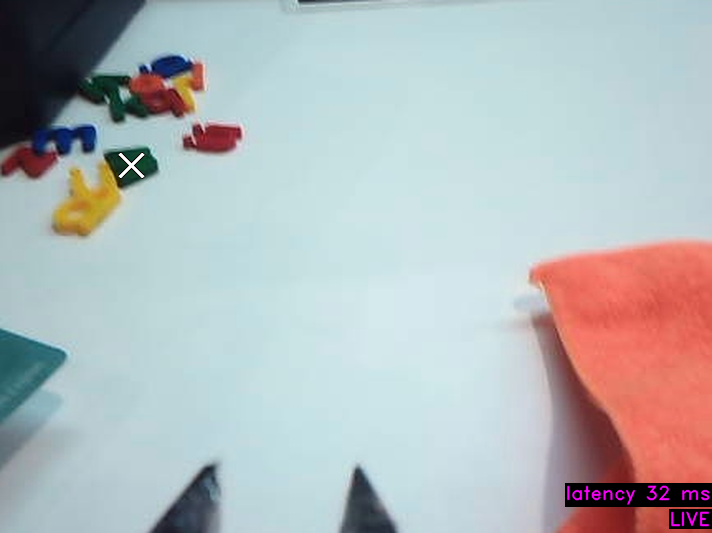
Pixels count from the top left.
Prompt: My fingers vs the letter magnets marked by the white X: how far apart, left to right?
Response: Left 0.111 m.

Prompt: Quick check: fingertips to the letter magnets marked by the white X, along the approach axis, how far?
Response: 0.284 m.

